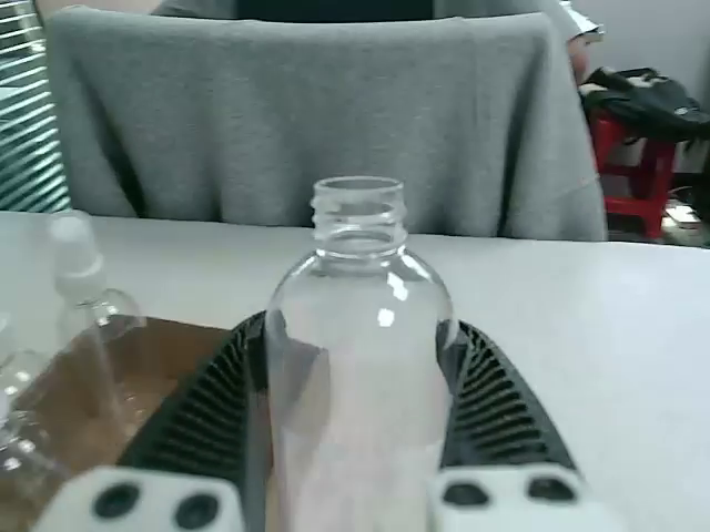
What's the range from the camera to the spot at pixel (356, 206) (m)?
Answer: Around 0.113 m
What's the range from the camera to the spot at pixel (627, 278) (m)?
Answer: Around 0.491 m
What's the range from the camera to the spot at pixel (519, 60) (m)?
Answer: Around 0.487 m
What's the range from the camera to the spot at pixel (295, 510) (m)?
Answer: Around 0.133 m
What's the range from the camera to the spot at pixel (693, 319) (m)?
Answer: Around 0.438 m
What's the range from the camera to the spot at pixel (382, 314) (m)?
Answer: Around 0.111 m
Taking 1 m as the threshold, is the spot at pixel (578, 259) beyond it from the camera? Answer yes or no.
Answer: No
